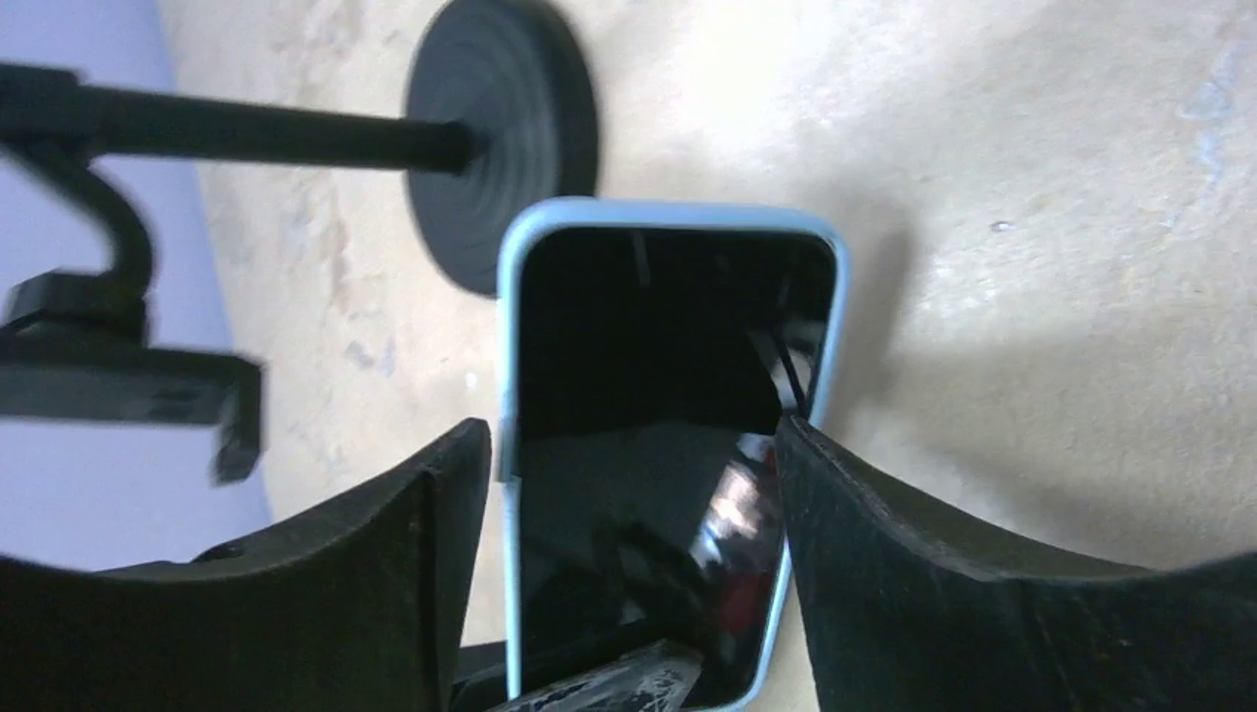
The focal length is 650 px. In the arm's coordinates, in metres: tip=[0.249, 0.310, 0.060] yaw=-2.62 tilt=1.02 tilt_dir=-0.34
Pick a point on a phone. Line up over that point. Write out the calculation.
Phone: at (673, 300)
Going straight down, the gripper lands at: (633, 432)
Error right in the picture ≈ 0.010 m
Error up in the picture ≈ 0.031 m
Picture right, in the arm's axes = (cos(yaw), sin(yaw)) = (cos(-2.62), sin(-2.62)) = (-0.867, -0.498)
Picture up, in the arm's axes = (-sin(yaw), cos(yaw)) = (0.498, -0.867)
Move = error right × picture right + error up × picture up = 0.010 × (-0.867, -0.498) + 0.031 × (0.498, -0.867) = (0.007, -0.032) m
Target = tip + move = (0.249, 0.310) + (0.007, -0.032) = (0.256, 0.278) m
Length of the move = √(0.007² + (-0.032)²) = 0.033 m
Lined up already (within 0.02 m)? 0.033 ≥ 0.02, so no
